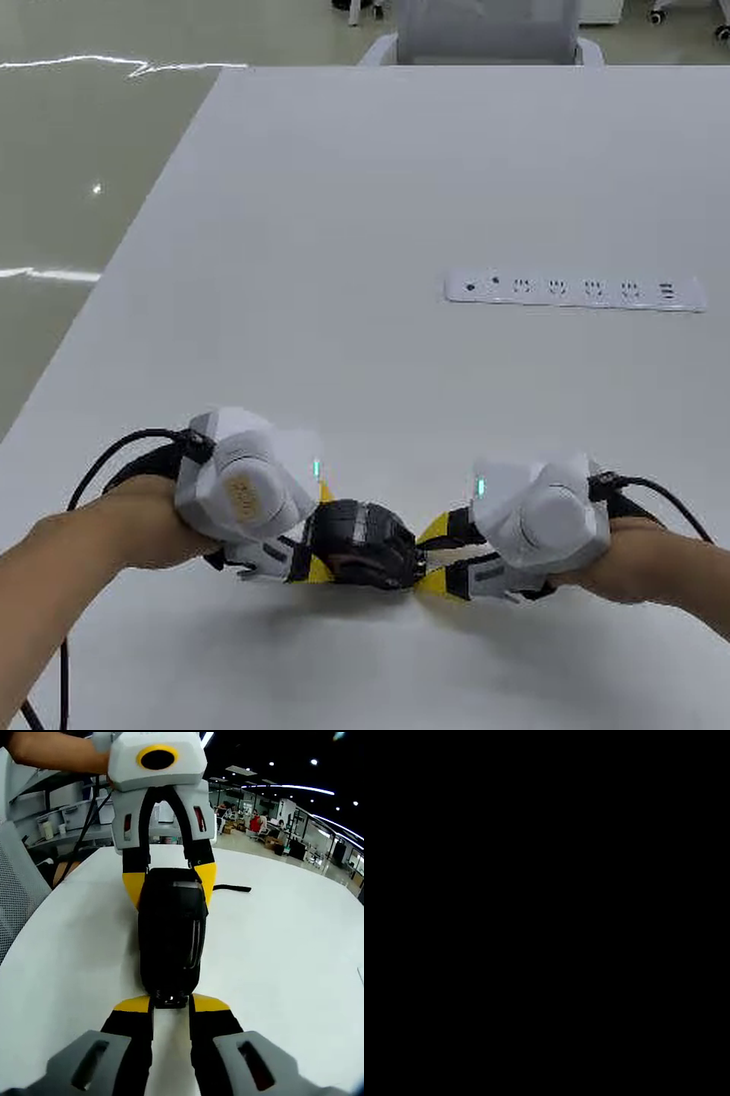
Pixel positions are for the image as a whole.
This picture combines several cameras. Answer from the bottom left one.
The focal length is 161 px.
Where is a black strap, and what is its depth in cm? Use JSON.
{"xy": [232, 887], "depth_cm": 25.8}
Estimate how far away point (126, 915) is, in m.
0.196
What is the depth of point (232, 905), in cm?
22.6
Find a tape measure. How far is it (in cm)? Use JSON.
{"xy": [172, 932], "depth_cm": 9.7}
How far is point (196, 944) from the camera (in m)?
0.097
